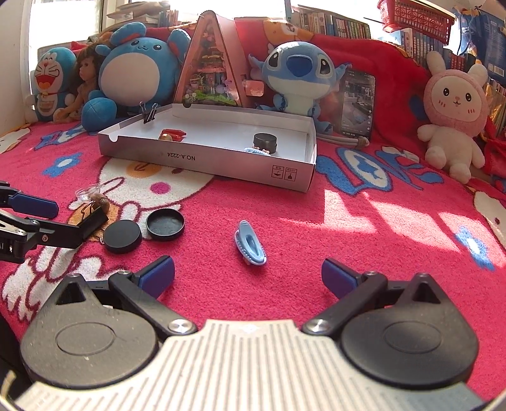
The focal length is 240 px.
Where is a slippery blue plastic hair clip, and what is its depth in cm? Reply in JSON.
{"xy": [248, 244], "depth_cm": 17.3}
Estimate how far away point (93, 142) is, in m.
0.342
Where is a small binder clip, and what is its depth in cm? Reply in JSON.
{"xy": [148, 114], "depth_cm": 38.6}
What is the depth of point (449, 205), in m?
0.258
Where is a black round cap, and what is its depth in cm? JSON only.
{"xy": [262, 140], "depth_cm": 32.2}
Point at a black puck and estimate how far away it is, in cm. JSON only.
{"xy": [122, 236], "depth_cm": 16.7}
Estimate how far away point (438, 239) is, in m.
0.197
